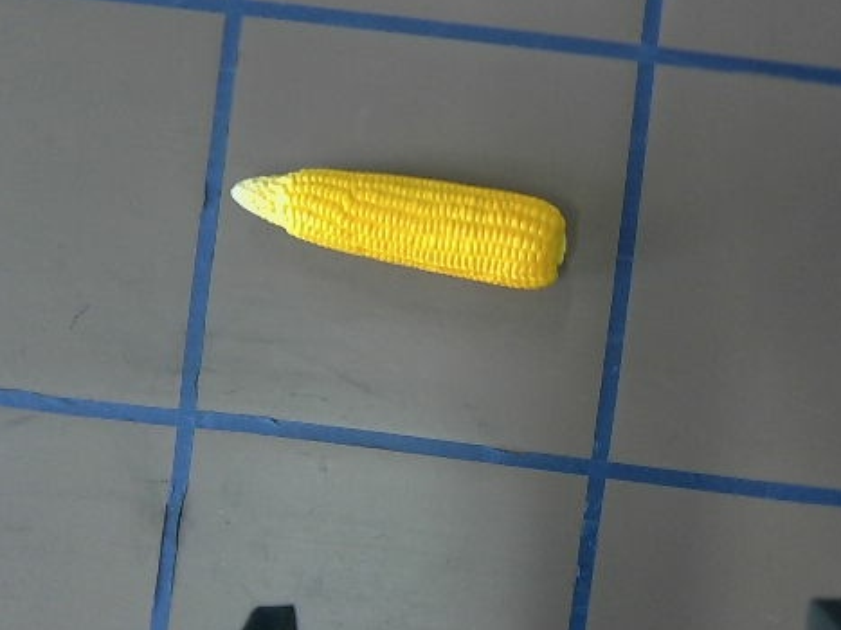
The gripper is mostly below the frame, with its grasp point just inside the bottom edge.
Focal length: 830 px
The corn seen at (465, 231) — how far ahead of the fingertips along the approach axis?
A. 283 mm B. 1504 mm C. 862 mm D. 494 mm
A.
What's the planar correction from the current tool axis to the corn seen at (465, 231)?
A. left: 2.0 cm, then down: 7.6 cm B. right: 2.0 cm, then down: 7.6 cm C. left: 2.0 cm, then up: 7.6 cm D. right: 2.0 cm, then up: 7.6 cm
C.
